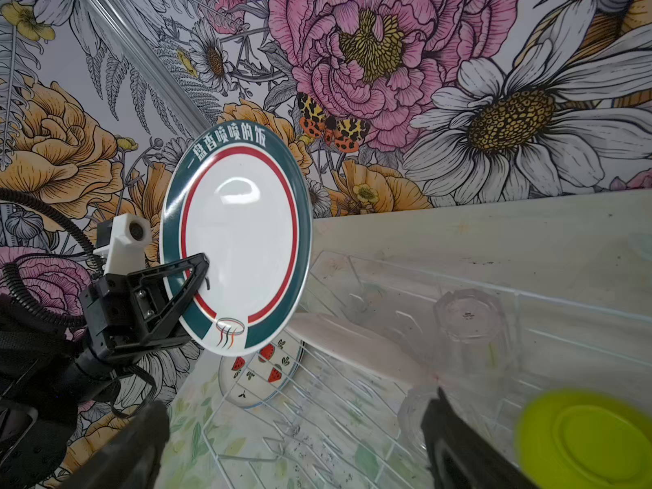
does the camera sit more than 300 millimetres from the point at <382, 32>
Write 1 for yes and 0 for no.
1

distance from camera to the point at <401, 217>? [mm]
~621 millimetres

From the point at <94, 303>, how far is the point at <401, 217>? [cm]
~55.3 centimetres

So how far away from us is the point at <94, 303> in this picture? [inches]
~8.3 inches

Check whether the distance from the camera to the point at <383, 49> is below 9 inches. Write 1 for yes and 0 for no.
0

